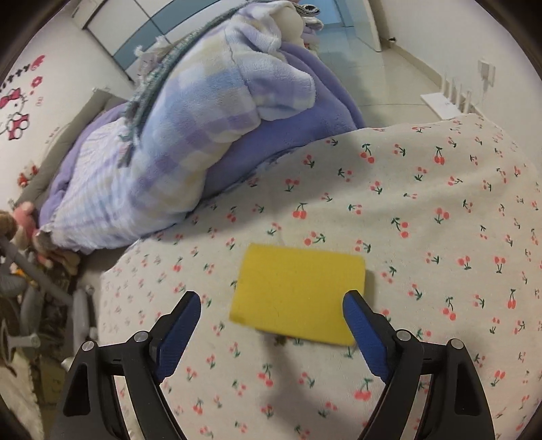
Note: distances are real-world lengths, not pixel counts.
Pixel (x=373, y=101) and pixel (x=182, y=359) are 1.078 m apart.
Pixel (x=373, y=101) appears at a camera distance of 0.722 m.
Between pixel (x=156, y=84) and pixel (x=192, y=222), the lens is nearest to pixel (x=156, y=84).
The distance from the camera to pixel (x=182, y=359) comes out to 0.171 m.
The 3D distance between pixel (x=263, y=160) and pixel (x=107, y=282) comes to 0.357 m.
